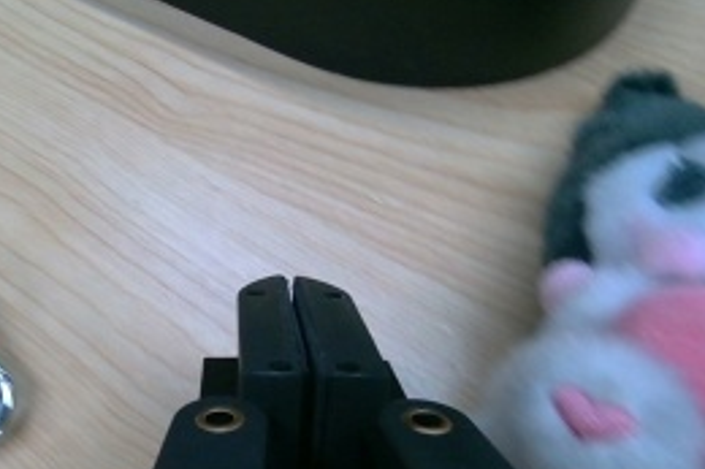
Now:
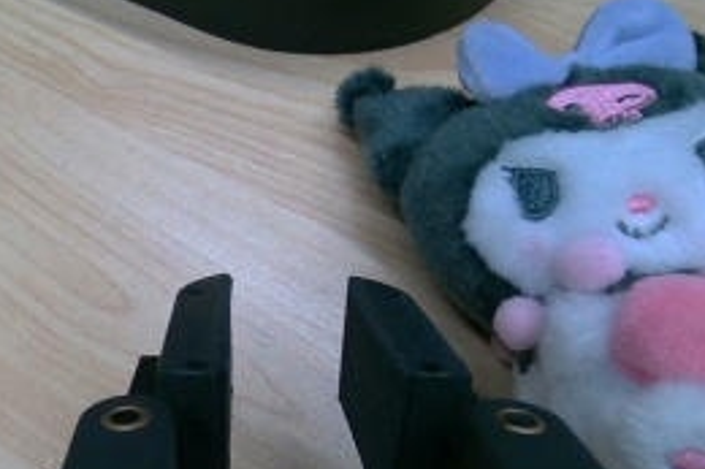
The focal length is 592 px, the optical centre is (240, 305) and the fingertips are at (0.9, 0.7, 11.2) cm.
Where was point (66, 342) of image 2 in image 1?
[147, 420]
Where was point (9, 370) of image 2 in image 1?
[79, 452]
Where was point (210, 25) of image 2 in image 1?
[298, 51]
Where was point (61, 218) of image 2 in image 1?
[136, 266]
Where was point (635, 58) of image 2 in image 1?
out of view
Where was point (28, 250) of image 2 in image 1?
[99, 304]
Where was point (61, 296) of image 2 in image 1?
[139, 362]
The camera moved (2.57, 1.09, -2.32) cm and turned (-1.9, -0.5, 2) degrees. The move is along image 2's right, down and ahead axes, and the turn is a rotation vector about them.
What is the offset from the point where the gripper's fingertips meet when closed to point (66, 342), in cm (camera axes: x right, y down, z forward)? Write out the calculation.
Match in image 1: (147, 420)
Lens distortion: small
With the camera's turn undone = (147, 420) rotated by (1.9, 0.5, -2) degrees = (157, 403)
Disparity in x = 157 − 66 = 91 px
Pixels from centre = 157 − 240 = -83 px
Depth = (focal length × move right − pixels from centre × move ahead) ÷ disparity = (592 × 2.57 − (-83) × (-2.32)) ÷ 91 = (1521.44 − 192.56) ÷ 91 = 1328.88 ÷ 91 = 14.6 cm
Right of the camera = (x − centre x) × depth ÷ focal length = (66 − 240) × 14.6 ÷ 592 = -4.3 cm
Down from the camera = (y − centre y) × depth ÷ focal length = (342 − 305) × 14.6 ÷ 592 = 0.9 cm
Offset = (right, down, depth) − fingertips = (-4.3, 0.9, 14.6) − (0.9, 0.7, 11.2) = (-5.2, 0.2, 3.4) cm
Would the fingertips close on that exact spot? no
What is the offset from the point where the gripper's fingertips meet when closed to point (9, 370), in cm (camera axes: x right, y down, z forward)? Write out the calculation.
Match in image 1: (79, 452)
Lens distortion: small
With the camera's turn undone = (79, 452) rotated by (1.9, 0.5, -2) degrees = (91, 436)
Disparity in x = 91 − 9 = 82 px
Pixels from centre = 91 − 240 = -149 px
Depth = (focal length × move right − pixels from centre × move ahead) ÷ disparity = (592 × 2.57 − (-149) × (-2.32)) ÷ 82 = (1521.44 − 345.68) ÷ 82 = 1175.76 ÷ 82 = 14.3 cm
Right of the camera = (x − centre x) × depth ÷ focal length = (9 − 240) × 14.3 ÷ 592 = -5.6 cm
Down from the camera = (y − centre y) × depth ÷ focal length = (370 − 305) × 14.3 ÷ 592 = 1.6 cm
Offset = (right, down, depth) − fingertips = (-5.6, 1.6, 14.3) − (0.9, 0.7, 11.2) = (-6.5, 0.9, 3.1) cm
Would the fingertips close on that exact spot? no
